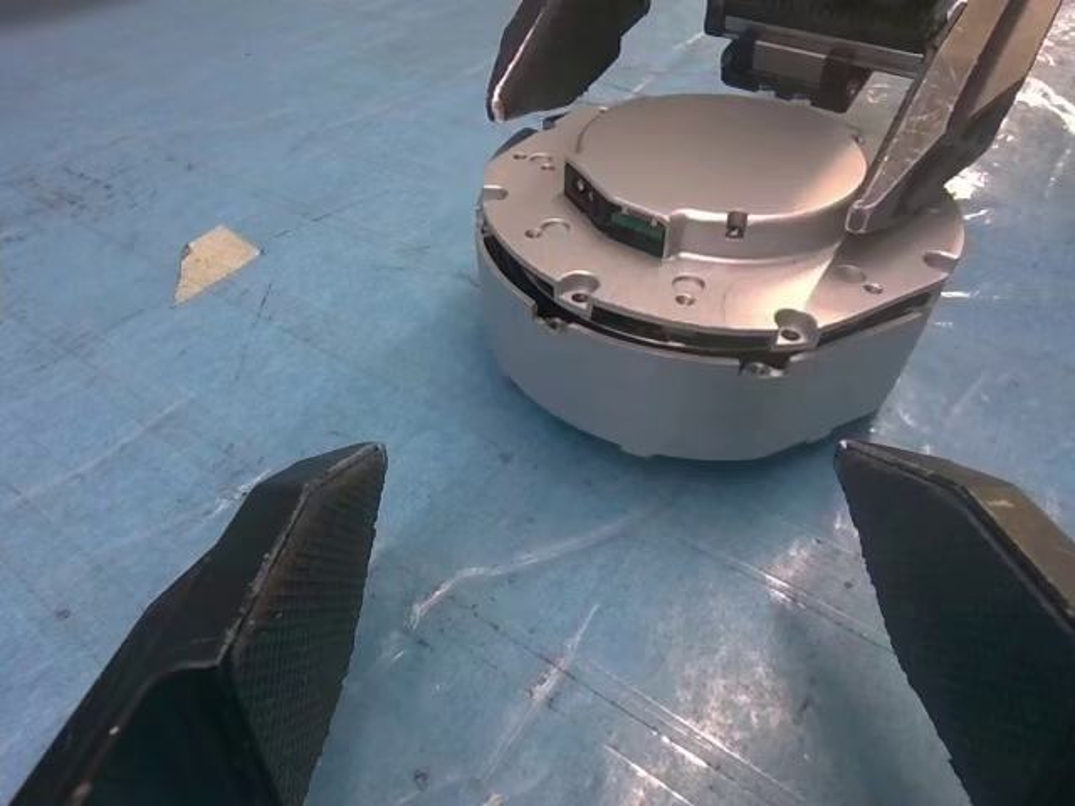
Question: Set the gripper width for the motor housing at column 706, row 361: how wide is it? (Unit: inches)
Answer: 3.2

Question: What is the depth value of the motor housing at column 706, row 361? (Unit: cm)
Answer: 10.4

